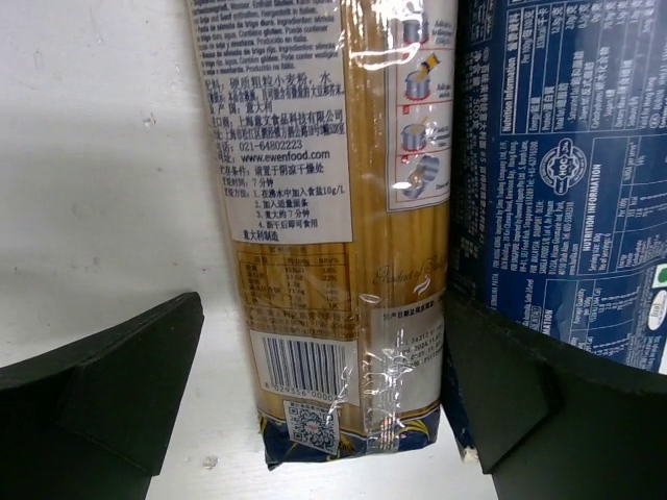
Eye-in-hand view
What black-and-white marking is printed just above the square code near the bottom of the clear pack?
A barcode with vertical stripes
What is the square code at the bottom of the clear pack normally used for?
Scanning with a phone to get information
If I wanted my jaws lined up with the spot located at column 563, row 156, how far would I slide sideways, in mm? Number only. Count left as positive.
-66
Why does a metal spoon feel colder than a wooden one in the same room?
Metal conducts heat away from your hand faster than wood does.
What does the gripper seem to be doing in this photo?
It seems to be lining up to grasp or pick up a pack of spaghetti.
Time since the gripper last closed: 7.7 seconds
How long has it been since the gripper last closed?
It has been 7.7 seconds since the gripper last closed.
